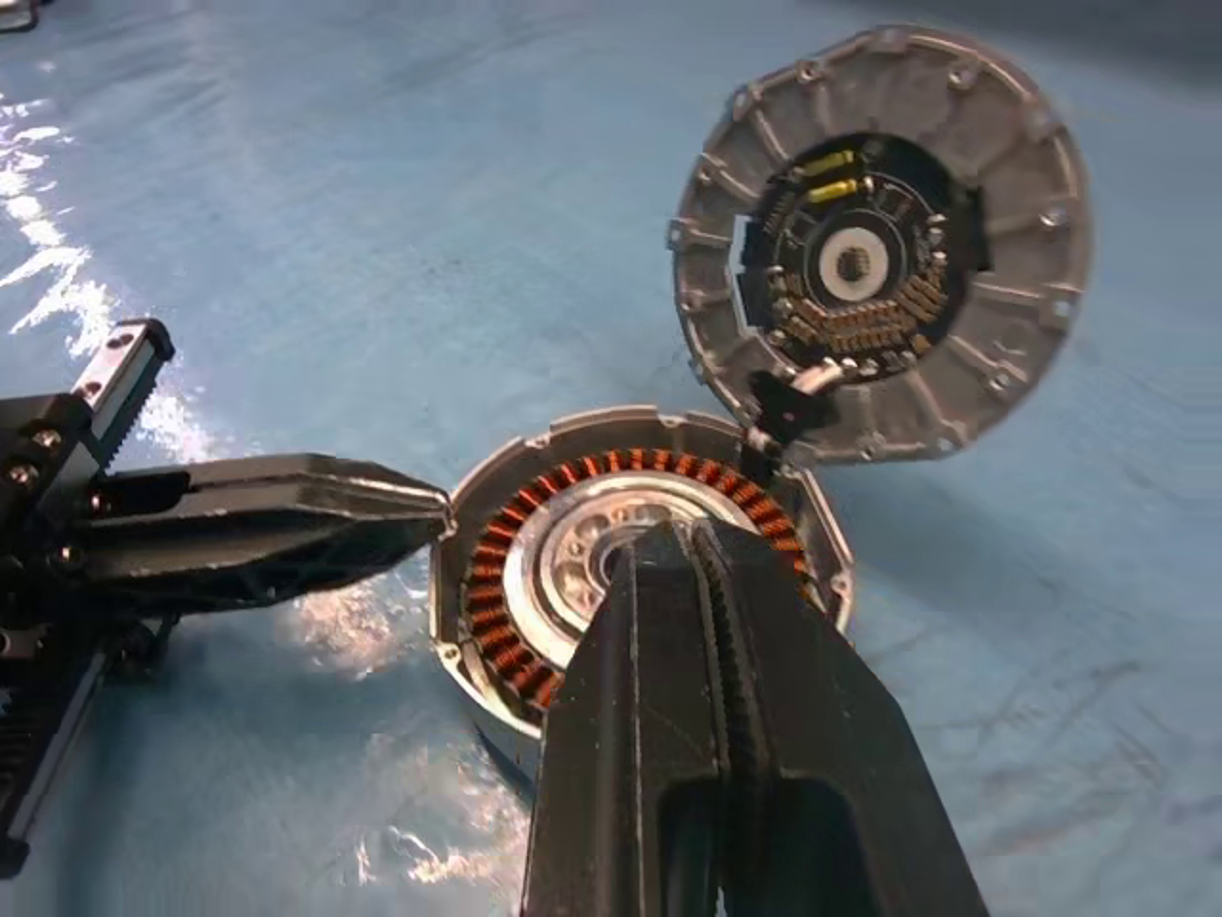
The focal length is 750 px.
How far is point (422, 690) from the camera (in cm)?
18.8
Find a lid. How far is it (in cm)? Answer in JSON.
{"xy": [884, 214], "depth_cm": 16.6}
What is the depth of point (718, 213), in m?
0.19
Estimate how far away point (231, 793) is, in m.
0.17
